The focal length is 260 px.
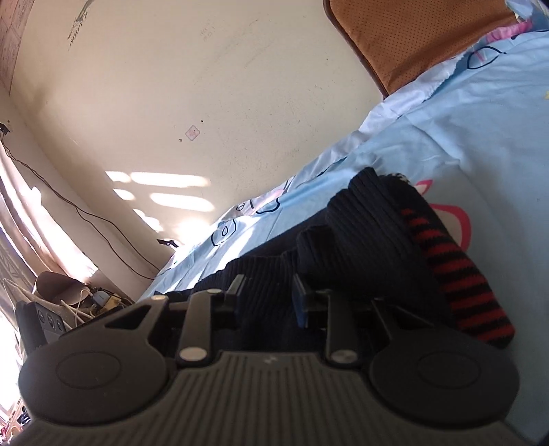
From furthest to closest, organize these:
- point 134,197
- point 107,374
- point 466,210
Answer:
point 134,197 → point 466,210 → point 107,374

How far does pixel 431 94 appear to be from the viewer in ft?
0.823

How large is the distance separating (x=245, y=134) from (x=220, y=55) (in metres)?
0.149

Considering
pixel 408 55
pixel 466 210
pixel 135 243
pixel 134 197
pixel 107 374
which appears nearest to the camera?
pixel 107 374

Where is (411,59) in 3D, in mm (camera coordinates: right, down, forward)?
(194, -225, 256)

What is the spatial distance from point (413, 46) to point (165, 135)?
474 mm

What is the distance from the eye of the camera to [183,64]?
0.368 meters

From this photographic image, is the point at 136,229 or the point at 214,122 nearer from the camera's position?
the point at 214,122

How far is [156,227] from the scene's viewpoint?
0.658 meters

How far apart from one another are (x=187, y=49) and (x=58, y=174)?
71.1cm

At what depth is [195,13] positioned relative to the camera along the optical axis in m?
0.304

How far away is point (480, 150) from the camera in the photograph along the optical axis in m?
0.143

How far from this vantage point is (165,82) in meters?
0.397

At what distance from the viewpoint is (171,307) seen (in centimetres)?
8.0

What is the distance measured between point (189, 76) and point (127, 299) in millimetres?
743

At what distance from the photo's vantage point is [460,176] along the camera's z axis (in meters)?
0.148

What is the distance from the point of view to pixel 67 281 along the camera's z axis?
0.712m

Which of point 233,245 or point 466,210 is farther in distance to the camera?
point 233,245

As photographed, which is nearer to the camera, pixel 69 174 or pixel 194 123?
pixel 194 123

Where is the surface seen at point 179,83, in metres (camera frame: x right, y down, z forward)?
(-0.170, -0.254, 0.393)

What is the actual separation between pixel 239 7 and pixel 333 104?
22.2 centimetres

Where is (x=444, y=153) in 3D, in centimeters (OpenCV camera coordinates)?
(15.3, -6.1, 17.9)

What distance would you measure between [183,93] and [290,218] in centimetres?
30.9
